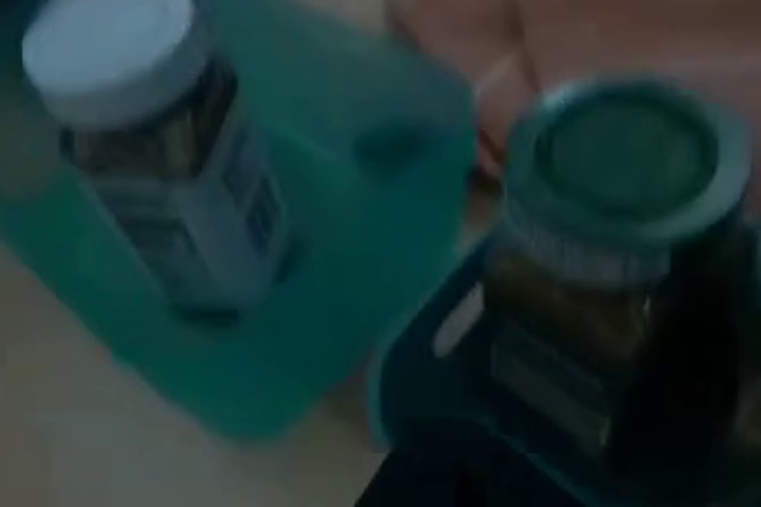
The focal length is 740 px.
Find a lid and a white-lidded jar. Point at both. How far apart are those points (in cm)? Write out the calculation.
Lid: at (115, 41), depth ≈ 17.8 cm
White-lidded jar: at (135, 81), depth ≈ 17.2 cm
Difference in the image plane ≈ 1.4 cm
Depth difference = 17.8 − 17.2 = 0.6 cm
Straight-line distance = √(difference in the image plane² + depth difference²) = √(1.4² + 0.6²) = 1.5 cm
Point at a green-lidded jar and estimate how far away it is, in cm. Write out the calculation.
Pixel: (629, 153)
Edges: (506, 200), (679, 294)
Size in the image = √((679 − 506)² + (294 − 200)²) = 197 px
Actual size ≈ 3.6 cm
Depth = focal length × actual size ÷ size in the image = 740 × 3.6 ÷ 197 = 13.5 cm
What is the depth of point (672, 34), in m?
0.283
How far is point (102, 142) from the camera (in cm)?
18.5
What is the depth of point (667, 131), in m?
0.133
